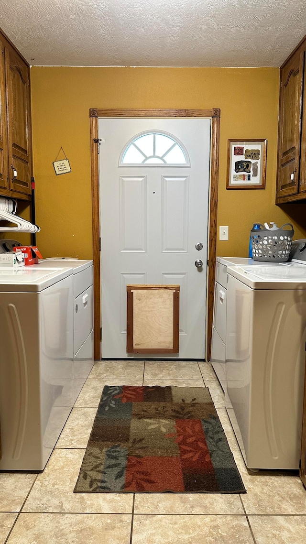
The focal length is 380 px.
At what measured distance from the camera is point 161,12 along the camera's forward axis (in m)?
2.25

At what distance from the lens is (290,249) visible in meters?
2.72

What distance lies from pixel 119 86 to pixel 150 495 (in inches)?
111

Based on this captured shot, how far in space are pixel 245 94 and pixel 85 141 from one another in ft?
4.38

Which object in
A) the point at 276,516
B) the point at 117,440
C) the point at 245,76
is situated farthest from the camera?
the point at 245,76

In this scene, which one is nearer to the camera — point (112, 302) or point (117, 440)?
point (117, 440)

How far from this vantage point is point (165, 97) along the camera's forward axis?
10.1 feet

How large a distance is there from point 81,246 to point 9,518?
2078 millimetres

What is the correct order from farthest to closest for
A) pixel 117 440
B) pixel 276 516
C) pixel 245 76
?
1. pixel 245 76
2. pixel 117 440
3. pixel 276 516

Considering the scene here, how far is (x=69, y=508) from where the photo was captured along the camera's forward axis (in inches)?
61.1

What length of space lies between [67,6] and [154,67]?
0.98m

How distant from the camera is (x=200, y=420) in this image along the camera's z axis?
2264 millimetres

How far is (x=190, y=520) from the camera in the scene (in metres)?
1.49

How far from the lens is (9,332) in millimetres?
1697

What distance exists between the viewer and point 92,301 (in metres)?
3.21

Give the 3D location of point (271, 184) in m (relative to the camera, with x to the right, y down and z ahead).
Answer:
(0.97, -0.71, 3.14)

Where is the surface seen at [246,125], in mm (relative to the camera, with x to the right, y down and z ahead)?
(756, -1176, 3090)

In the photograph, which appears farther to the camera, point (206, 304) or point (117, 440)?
point (206, 304)

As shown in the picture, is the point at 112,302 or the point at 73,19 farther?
the point at 112,302

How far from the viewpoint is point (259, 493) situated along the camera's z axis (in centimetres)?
165

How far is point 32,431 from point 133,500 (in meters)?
0.54

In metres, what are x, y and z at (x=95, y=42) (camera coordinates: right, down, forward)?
(-0.40, -1.59, 2.66)

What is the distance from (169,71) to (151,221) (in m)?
1.18
